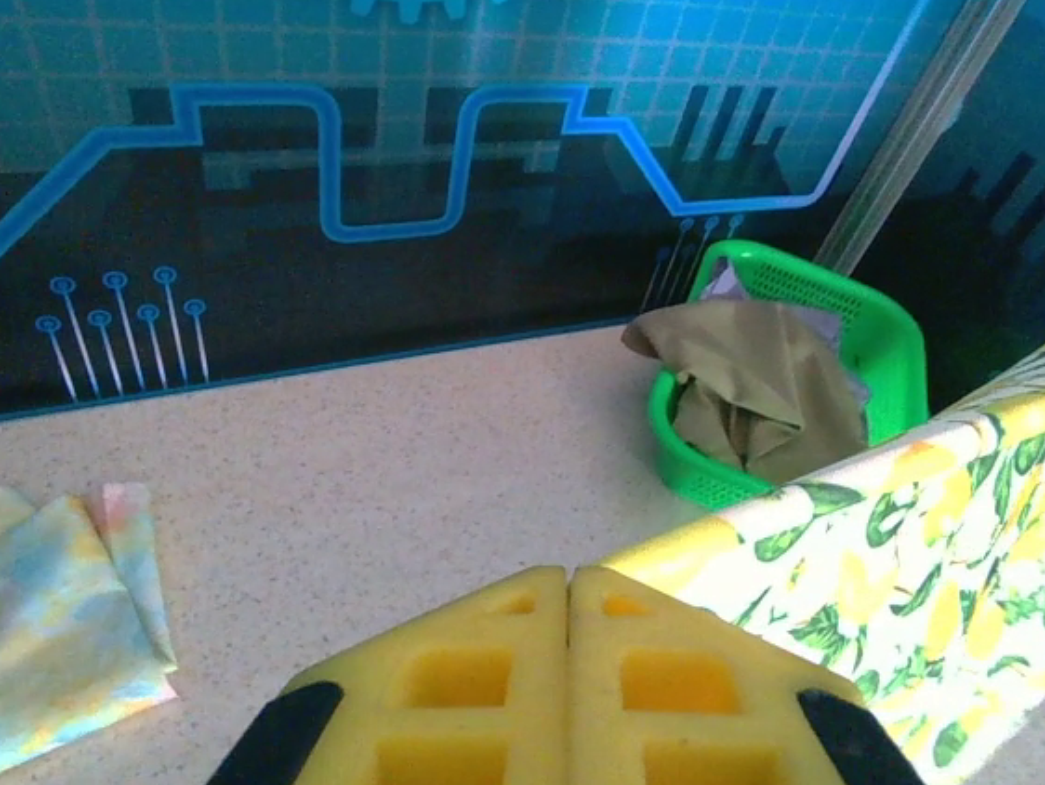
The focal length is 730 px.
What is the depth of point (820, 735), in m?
0.056
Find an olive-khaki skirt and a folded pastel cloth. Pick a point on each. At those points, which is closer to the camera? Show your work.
Olive-khaki skirt: at (761, 385), depth: about 69.5 cm
Folded pastel cloth: at (45, 612), depth: about 48.9 cm
Comparison: 48.9 < 69.5
Closer to the camera: folded pastel cloth
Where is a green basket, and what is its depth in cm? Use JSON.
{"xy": [891, 346], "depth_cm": 84.0}
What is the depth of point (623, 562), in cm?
10.2
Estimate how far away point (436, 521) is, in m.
0.636
